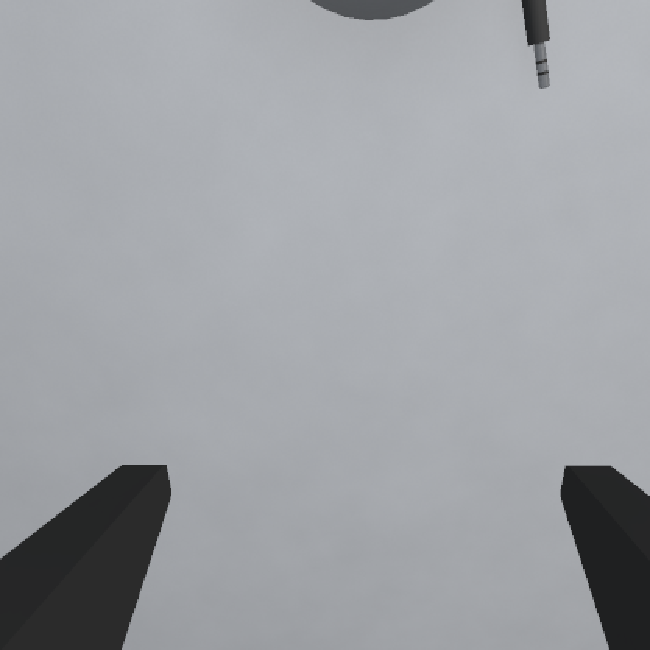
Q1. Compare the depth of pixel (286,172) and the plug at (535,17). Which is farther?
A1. pixel (286,172)

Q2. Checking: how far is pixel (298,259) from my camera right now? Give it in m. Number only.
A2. 0.206

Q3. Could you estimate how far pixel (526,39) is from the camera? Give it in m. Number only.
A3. 0.165

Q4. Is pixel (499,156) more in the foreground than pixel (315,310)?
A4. Yes.

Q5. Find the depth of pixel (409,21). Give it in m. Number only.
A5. 0.166

